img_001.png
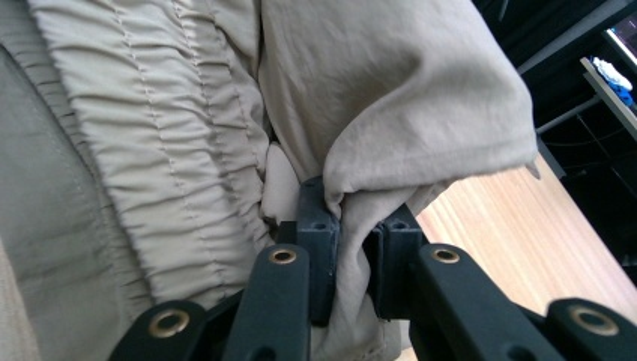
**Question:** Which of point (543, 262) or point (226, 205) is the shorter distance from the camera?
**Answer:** The closer one is point (226, 205).

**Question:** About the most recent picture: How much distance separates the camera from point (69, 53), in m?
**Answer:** It's 0.084 m away.

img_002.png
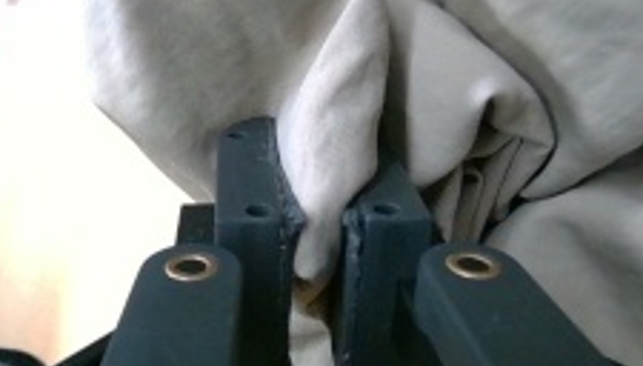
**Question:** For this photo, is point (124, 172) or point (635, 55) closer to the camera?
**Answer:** Point (635, 55) is nearer.

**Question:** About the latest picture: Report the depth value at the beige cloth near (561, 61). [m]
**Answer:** Estimated at 0.101 m.

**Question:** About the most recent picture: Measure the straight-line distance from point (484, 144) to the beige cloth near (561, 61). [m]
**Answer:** That's roughly 0.017 m.

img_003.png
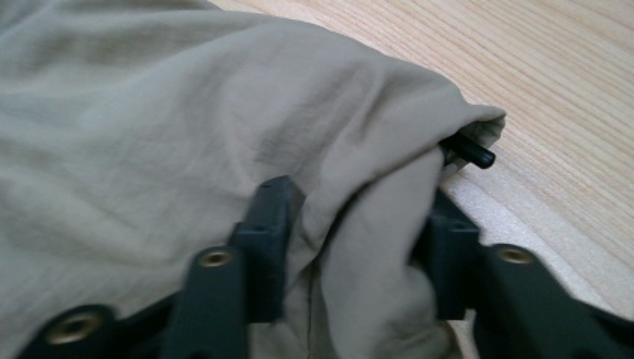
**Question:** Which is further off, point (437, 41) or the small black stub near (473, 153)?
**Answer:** Farther: point (437, 41)

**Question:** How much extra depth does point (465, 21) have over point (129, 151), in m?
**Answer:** Close to 0.031 m.

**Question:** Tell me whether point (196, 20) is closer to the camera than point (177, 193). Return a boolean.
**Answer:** false

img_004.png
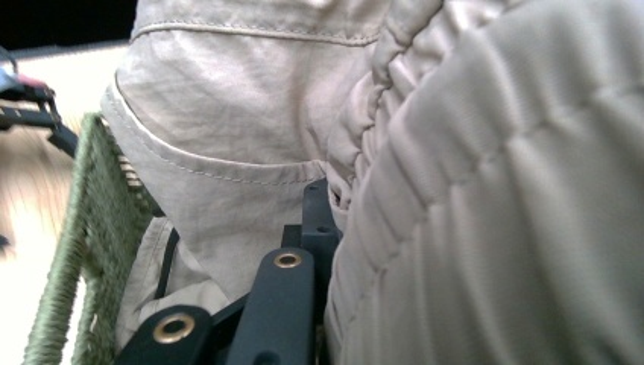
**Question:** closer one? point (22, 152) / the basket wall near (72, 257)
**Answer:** the basket wall near (72, 257)

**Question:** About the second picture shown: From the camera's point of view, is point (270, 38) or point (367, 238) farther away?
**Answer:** The more distant is point (270, 38).

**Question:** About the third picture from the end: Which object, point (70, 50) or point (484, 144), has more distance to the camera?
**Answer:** It would be point (70, 50).

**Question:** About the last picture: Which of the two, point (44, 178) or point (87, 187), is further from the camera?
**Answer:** point (44, 178)

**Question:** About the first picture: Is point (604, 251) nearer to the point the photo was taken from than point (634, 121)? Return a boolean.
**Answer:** true

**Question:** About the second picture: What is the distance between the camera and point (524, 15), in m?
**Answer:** 0.101 m.

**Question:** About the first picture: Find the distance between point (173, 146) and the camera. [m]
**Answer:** Around 0.095 m.

